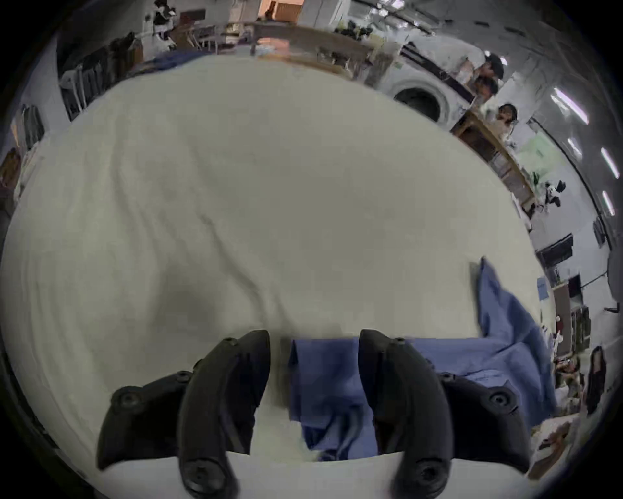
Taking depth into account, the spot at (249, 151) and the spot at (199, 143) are 6 centimetres apart.
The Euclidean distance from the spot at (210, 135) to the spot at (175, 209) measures 10 centimetres.
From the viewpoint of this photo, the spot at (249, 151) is 16 centimetres away.
